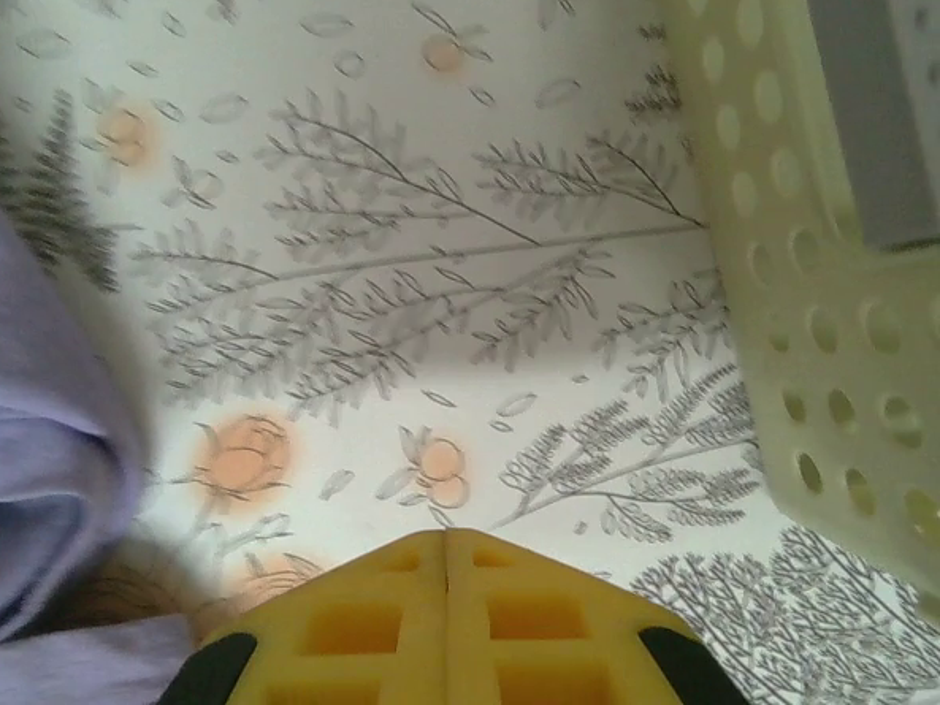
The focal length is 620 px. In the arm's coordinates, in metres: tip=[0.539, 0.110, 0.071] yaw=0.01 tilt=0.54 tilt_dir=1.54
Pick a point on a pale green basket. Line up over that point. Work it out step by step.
Pale green basket: at (836, 320)
Where the gripper would land: (436, 499)
Error right in the image ≈ 0.066 m
Error up in the image ≈ 0.035 m
Image right, in the arm's axes = (cos(yaw), sin(yaw)) = (cos(0.01), sin(0.01)) = (1.000, 0.010)
Image up, in the arm's axes = (-sin(yaw), cos(yaw)) = (-0.010, 1.000)
Move = error right × image right + error up × image up = 0.066 × (1.000, 0.010) + 0.035 × (-0.010, 1.000) = (0.066, 0.036) m
New position = tip + move = (0.539, 0.110) + (0.066, 0.036) = (0.605, 0.146) m
Distance to move = √(0.066² + 0.036²) = 0.075 m
Lined up already (within 0.02 m)? 0.075 ≥ 0.02, so no
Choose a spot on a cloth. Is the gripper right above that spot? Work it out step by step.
Cloth: at (32, 450)
Where the gripper would land: (436, 499)
Error right in the image ≈ -0.083 m
Error up in the image ≈ 0.014 m
Image right, in the arm's axes = (cos(yaw), sin(yaw)) = (cos(0.01), sin(0.01)) = (1.000, 0.010)
Image up, in the arm's axes = (-sin(yaw), cos(yaw)) = (-0.010, 1.000)
Move = error right × image right + error up × image up = -0.083 × (1.000, 0.010) + 0.014 × (-0.010, 1.000) = (-0.083, 0.013) m
New position = tip + move = (0.539, 0.110) + (-0.083, 0.013) = (0.456, 0.123) m
Distance to move = √((-0.083)² + 0.013²) = 0.084 m
Lined up (within 0.02 m)? 0.084 ≥ 0.02, so no
